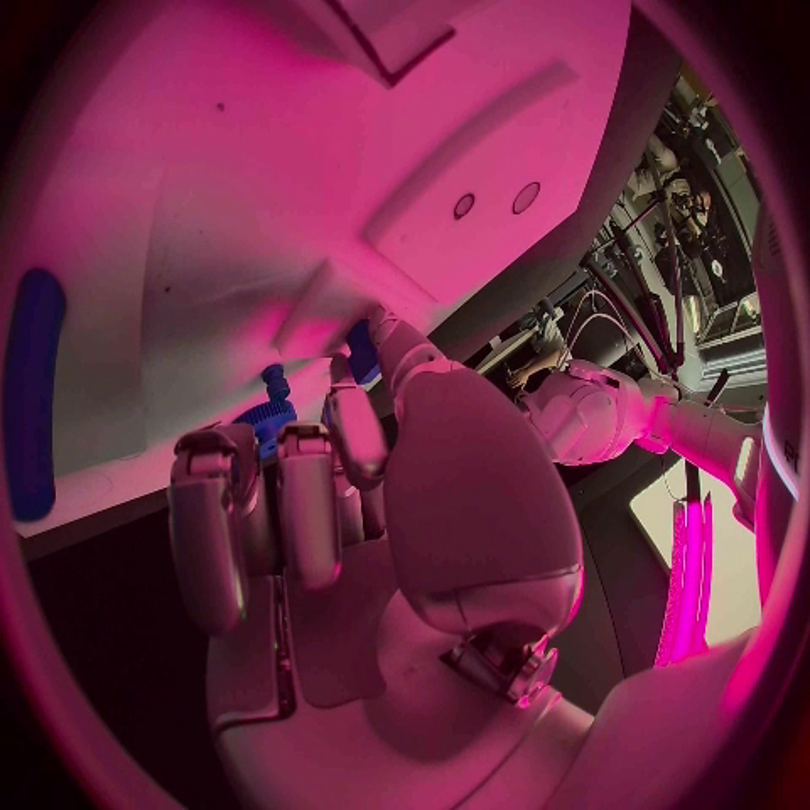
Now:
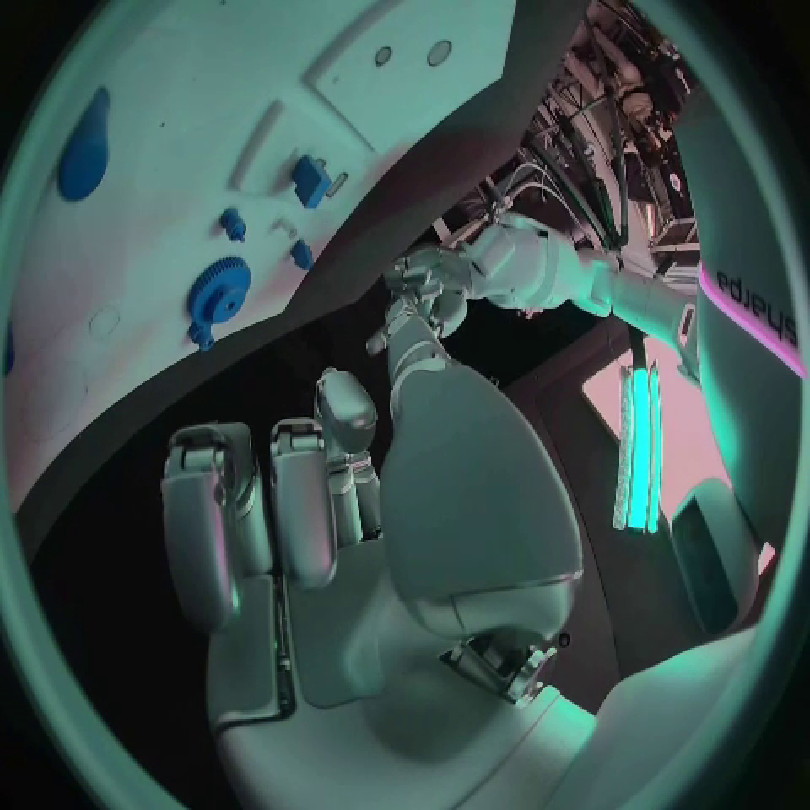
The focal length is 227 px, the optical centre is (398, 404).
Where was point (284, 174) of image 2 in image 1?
[334, 339]
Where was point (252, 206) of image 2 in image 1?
[297, 364]
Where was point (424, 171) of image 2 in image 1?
[486, 308]
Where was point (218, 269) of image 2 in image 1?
[259, 416]
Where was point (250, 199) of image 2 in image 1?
[295, 357]
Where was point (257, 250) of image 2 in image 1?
[303, 394]
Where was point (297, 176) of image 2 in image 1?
[349, 345]
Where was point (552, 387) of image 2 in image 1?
[597, 502]
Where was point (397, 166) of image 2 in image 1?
[460, 309]
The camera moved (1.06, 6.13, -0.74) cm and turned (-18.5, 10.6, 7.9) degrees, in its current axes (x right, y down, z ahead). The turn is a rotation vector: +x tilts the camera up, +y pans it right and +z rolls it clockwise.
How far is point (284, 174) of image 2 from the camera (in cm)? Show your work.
Match in image 1: (334, 339)
Lens distortion: too large to triangulate
Estimated depth ≈ 11.0 cm
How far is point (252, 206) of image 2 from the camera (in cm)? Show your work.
Match in image 1: (297, 364)
Lens distortion: too large to triangulate
Estimated depth ≈ 11.8 cm
